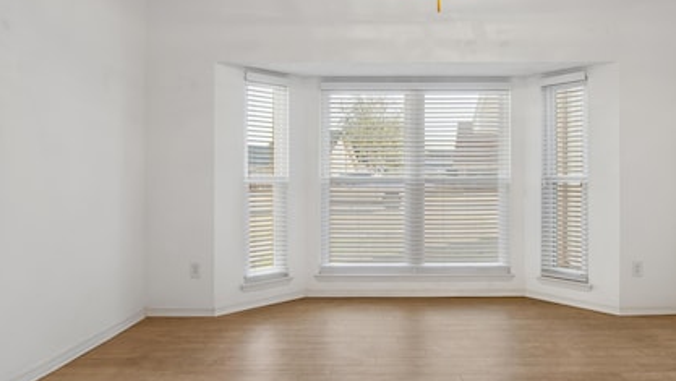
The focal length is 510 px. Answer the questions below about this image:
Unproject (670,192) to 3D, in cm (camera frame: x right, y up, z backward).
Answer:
(276, -2, -393)

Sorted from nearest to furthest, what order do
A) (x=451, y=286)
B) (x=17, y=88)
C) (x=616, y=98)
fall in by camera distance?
1. (x=17, y=88)
2. (x=616, y=98)
3. (x=451, y=286)

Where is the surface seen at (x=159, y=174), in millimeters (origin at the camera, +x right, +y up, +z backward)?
(-1455, 141, -4427)

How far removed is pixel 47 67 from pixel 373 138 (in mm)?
2620

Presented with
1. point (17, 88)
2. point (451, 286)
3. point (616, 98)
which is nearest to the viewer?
point (17, 88)

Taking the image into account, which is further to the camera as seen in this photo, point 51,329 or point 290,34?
point 290,34

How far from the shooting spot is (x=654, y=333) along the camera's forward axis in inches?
140

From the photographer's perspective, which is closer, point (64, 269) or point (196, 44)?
point (64, 269)

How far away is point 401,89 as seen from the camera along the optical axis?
188 inches

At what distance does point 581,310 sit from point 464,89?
2.24m

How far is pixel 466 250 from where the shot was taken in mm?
4775

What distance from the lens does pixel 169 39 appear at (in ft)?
14.4

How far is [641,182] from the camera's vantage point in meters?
3.94

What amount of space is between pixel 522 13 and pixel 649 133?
145 centimetres

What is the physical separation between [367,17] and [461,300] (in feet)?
8.70

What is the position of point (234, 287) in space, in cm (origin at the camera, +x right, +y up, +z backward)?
(-87, -83, -454)

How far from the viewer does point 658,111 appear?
12.8 feet

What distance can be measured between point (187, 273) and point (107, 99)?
150 cm

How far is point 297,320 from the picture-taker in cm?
419

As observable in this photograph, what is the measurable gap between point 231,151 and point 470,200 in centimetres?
224

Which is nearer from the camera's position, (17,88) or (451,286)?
(17,88)

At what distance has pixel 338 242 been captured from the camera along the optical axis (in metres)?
4.92

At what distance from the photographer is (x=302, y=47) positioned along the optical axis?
4.28 meters
